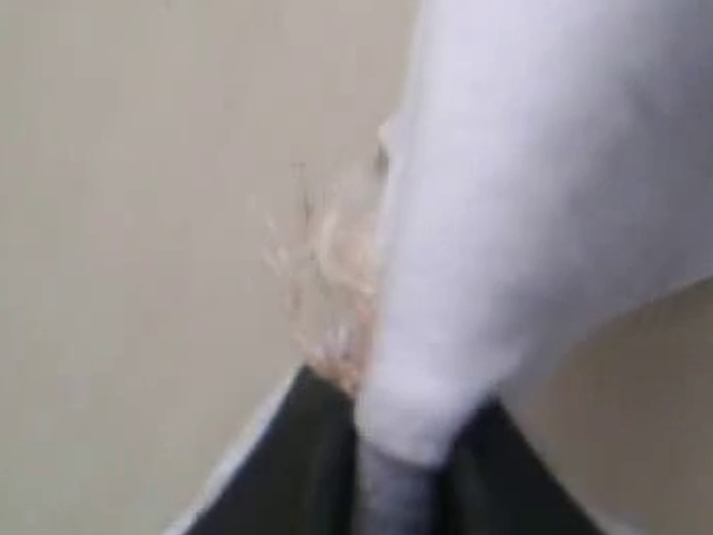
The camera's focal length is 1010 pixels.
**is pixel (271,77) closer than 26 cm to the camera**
nope

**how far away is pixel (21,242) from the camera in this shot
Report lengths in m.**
0.556 m

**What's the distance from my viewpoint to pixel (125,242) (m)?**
0.521 m

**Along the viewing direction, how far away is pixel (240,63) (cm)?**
48.3 cm

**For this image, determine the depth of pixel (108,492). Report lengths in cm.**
53.3 cm

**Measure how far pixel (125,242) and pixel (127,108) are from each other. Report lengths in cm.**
6.8 cm

